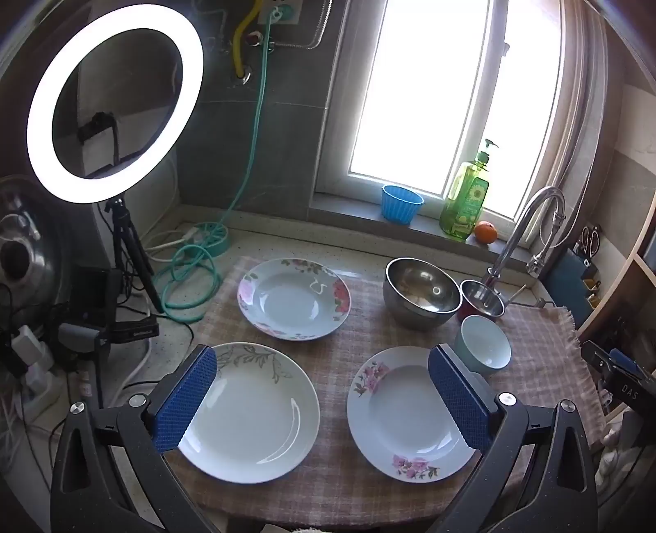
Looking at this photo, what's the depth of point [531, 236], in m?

0.670 metres

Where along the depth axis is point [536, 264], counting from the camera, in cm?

49.1 centimetres

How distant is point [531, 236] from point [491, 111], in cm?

45.8 centimetres

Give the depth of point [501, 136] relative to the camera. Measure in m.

0.550 metres

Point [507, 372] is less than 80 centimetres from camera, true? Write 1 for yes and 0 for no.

1

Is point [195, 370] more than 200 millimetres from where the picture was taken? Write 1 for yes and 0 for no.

0

